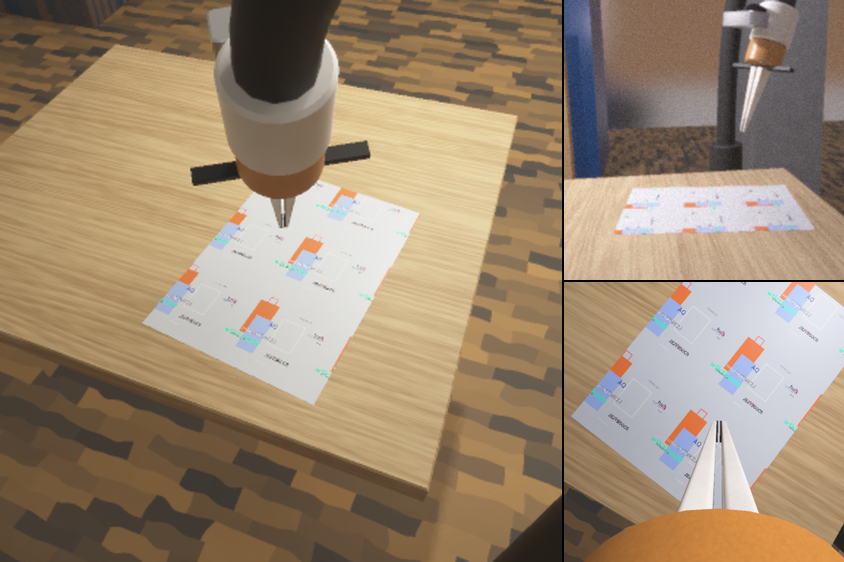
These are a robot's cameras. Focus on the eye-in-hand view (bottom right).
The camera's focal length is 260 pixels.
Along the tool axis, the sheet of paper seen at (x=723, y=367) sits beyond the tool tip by 5 inches.
